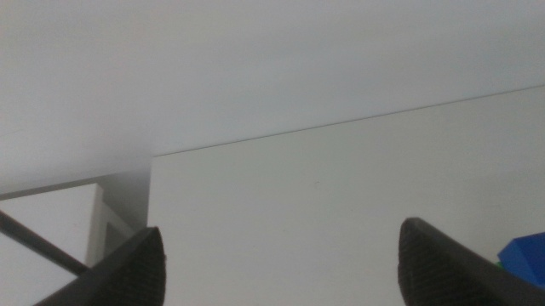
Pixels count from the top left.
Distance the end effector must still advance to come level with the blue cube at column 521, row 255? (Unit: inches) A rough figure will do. Around 9 inches.
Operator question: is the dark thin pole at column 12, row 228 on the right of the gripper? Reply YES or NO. NO.
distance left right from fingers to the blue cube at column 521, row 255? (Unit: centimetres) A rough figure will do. Right by 26 centimetres.
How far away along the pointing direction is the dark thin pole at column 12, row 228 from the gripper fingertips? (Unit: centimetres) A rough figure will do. Around 28 centimetres.
